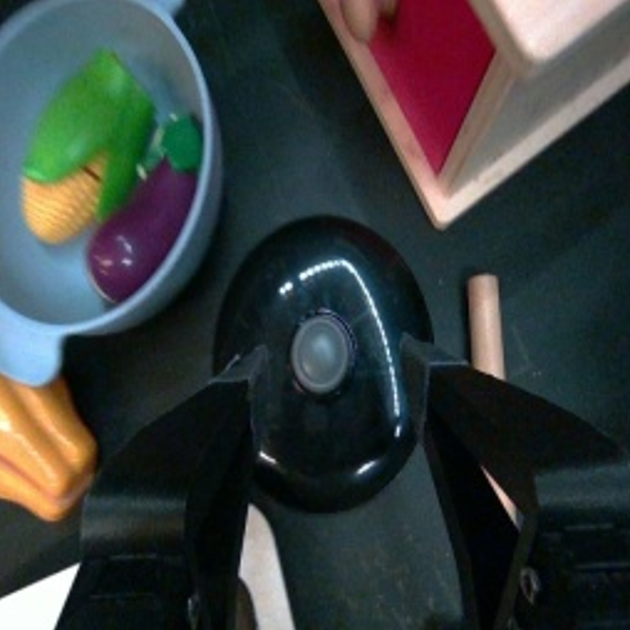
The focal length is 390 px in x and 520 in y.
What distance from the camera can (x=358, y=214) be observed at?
211 mm

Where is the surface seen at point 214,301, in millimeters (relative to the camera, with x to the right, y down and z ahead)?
(-53, -5, 208)

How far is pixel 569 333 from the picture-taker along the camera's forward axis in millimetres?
199

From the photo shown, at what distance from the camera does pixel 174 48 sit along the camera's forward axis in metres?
0.17

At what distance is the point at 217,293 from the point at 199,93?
0.08 metres

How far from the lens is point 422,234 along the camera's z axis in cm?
20.8

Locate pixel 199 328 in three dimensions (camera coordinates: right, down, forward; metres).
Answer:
(-0.061, 0.005, 0.206)

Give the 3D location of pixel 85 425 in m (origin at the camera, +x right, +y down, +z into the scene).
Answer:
(-0.119, 0.043, 0.201)

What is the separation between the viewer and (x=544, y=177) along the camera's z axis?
0.21 m

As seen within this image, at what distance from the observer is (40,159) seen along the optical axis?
17.6 cm

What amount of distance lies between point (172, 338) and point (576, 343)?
211mm

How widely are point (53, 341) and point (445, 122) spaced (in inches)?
7.21

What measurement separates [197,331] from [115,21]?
117 mm

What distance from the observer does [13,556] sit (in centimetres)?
19.5

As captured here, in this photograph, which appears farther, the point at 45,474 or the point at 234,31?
the point at 234,31

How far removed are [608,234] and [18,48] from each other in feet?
1.00

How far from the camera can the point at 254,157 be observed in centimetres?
21.8

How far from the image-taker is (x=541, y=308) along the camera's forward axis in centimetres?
20.2

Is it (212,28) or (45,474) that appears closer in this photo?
(45,474)

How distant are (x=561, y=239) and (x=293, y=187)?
146 mm
